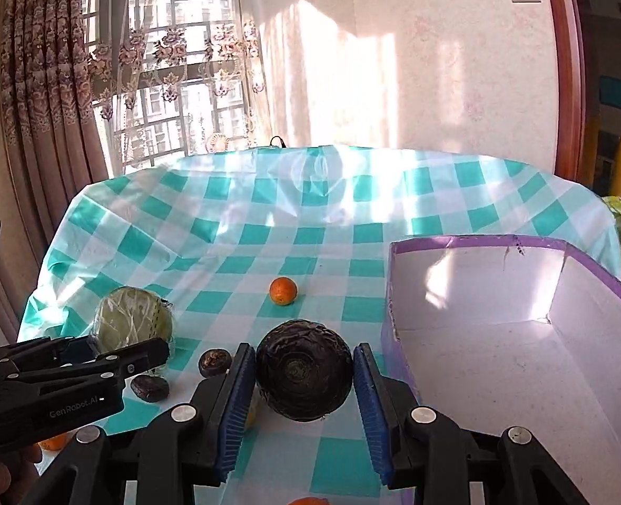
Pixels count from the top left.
For this image, is the camera closer to the spot at (249, 87) or not, when compared with the spot at (176, 448)? Yes or no?

no

So is the spot at (201, 52) further from the camera than 2.3 m, would you say? Yes or no?

no

Going by depth from the camera, is the spot at (403, 481) the nearer one relative to the spot at (336, 194)? Yes or no?

yes

Estimate the distance between the camera and the spot at (370, 323). In m, please.

about 0.394 m

How far away from the viewer does the spot at (152, 152) sit? In m, please.

about 1.309 m

Estimate the distance that separates the spot at (176, 448) and the spot at (370, 323). In m, please.

about 0.354 m

How far is the spot at (403, 481) to the spot at (336, 194)? In m, please.

about 0.639 m

How far apart are the spot at (249, 87) and the spot at (152, 152) in real space, point to point? In m, please.

about 0.530 m

